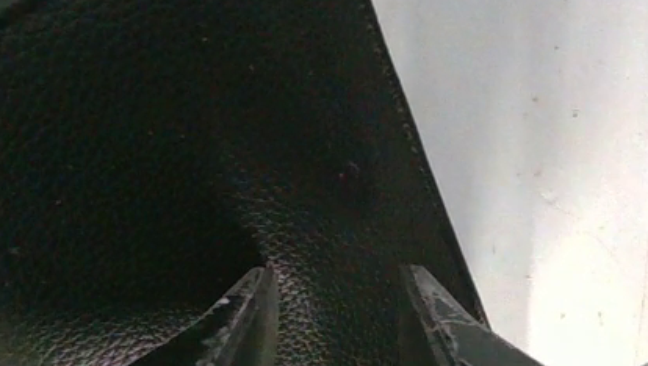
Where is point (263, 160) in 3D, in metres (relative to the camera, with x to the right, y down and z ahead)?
(-0.013, -0.005, 0.143)

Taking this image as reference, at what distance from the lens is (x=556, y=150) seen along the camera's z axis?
0.763 ft

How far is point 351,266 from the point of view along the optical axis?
16.1 centimetres

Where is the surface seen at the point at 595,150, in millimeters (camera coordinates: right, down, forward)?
(100, -12, 244)

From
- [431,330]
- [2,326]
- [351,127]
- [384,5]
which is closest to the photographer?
[431,330]

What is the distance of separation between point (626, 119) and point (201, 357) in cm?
20.9

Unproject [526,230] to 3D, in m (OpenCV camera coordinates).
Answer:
(0.071, 0.017, 0.234)

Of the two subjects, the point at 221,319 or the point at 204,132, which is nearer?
the point at 221,319

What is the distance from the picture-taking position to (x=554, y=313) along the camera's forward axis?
0.255 m

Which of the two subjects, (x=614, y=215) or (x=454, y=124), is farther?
(x=614, y=215)

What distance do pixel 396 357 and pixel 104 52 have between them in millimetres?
103

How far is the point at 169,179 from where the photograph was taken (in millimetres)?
134

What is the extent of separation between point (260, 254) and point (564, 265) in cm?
14.8

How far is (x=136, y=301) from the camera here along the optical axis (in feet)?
0.447

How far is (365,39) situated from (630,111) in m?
0.145

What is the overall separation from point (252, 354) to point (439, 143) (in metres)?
0.102

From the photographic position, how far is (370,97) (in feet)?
0.503

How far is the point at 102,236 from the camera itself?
0.427ft

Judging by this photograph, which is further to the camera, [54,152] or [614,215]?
[614,215]

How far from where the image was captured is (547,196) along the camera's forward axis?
0.236 meters

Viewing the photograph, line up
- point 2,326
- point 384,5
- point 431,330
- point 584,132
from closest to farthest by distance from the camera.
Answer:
point 431,330 → point 2,326 → point 384,5 → point 584,132

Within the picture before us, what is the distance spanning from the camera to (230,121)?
0.137 meters
